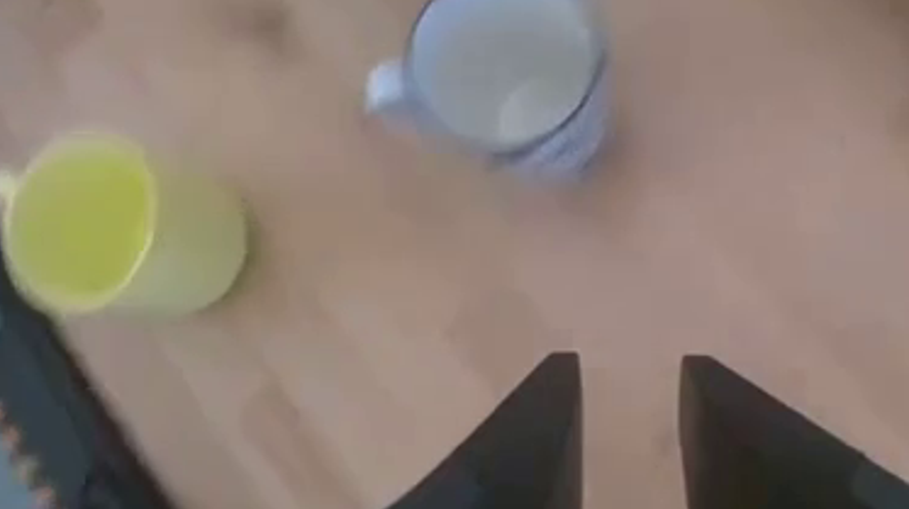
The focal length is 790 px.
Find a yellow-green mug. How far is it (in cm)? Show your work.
Position in the image: (88, 259)
Opposite edges: (116, 137), (116, 308)
Span in pixels = 308 - 137 = 171 px
Actual span ≈ 8.3 cm
Distance from the camera = focal length · actual span / span in pixels = 790 · 8.3 / 171 = 38.3 cm
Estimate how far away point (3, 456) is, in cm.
47.5
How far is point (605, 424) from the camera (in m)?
0.41
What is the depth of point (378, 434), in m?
0.43
